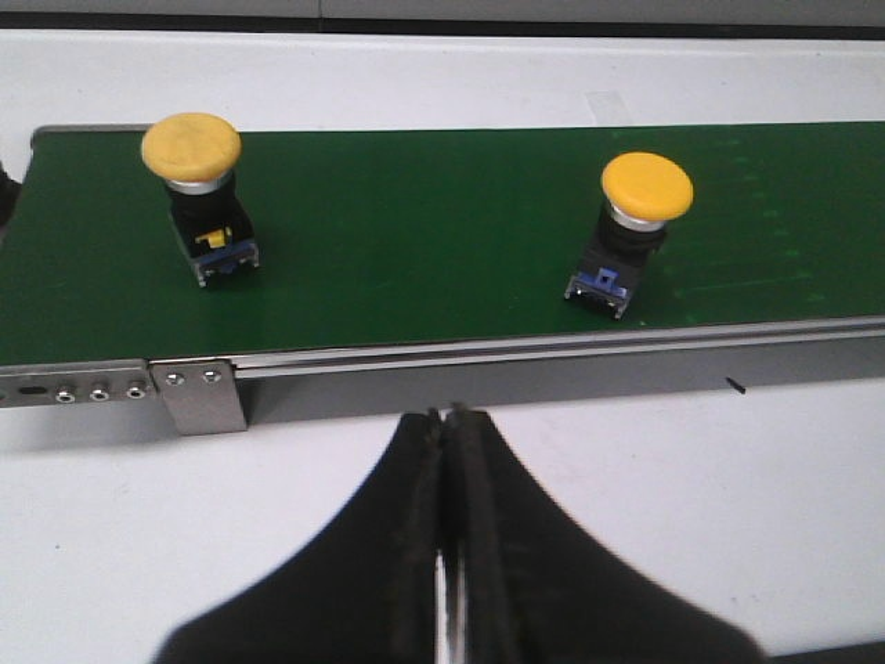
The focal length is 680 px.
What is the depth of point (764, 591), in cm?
33.4
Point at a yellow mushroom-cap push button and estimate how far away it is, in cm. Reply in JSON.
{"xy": [191, 148], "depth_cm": 27.2}
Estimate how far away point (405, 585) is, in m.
0.067
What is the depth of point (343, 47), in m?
0.556
